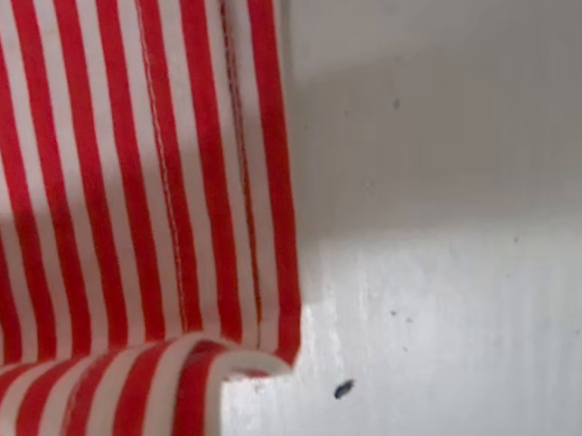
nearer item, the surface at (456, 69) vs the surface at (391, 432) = The surface at (456, 69)
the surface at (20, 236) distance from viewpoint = 13.2 cm
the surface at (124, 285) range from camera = 13.7 cm
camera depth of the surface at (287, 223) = 13.9 cm
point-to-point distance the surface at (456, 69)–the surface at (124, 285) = 8.3 cm
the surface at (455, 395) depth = 15.7 cm
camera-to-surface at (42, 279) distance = 13.5 cm
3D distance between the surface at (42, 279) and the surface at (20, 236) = 1.1 cm
